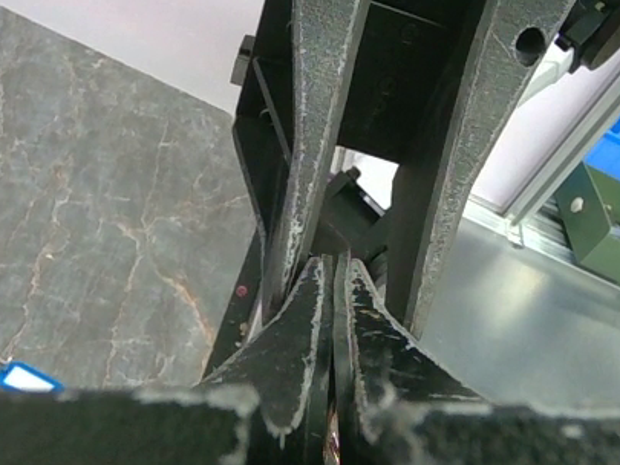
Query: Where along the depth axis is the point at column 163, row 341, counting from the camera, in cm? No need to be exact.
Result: 54
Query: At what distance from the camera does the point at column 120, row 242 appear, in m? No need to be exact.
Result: 0.59
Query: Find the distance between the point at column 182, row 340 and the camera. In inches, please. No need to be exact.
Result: 22
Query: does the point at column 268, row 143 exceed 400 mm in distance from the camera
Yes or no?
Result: no
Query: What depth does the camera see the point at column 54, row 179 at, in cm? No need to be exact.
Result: 61
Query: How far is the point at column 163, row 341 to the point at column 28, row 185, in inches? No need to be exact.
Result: 8
